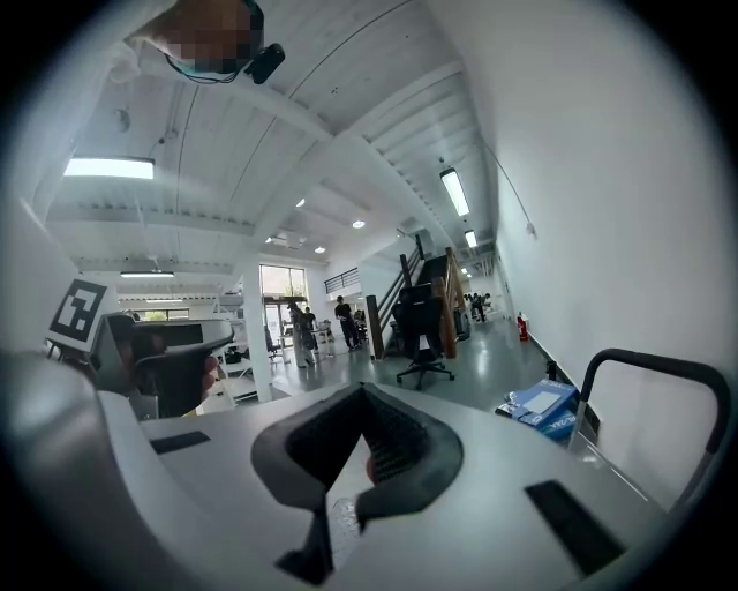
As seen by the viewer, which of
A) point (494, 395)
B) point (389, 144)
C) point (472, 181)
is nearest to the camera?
point (494, 395)

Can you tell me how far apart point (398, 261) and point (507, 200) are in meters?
3.382

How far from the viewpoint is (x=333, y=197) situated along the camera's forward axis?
3.668 m

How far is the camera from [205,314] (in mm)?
4122

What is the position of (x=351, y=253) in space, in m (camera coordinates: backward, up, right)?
(-6.083, 1.549, -0.566)

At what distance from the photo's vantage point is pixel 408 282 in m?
4.767

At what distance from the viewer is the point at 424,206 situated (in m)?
2.604

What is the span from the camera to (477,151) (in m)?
1.572

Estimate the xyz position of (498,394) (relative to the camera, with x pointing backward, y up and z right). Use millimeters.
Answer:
(-1107, -790, 1069)

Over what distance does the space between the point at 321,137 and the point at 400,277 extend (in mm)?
3825

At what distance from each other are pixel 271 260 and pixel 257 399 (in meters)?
4.292

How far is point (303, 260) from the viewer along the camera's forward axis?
5.826m

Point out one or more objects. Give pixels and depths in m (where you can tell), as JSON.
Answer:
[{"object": "boxes", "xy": [539, 405]}, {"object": "chair", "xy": [421, 327], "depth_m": 1.625}, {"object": "push handle", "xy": [660, 368]}]

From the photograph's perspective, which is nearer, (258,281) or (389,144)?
(389,144)

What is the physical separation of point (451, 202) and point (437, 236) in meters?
1.107

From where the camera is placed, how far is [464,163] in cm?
179.0

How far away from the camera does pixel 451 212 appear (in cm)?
303.6

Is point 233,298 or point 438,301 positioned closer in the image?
point 438,301
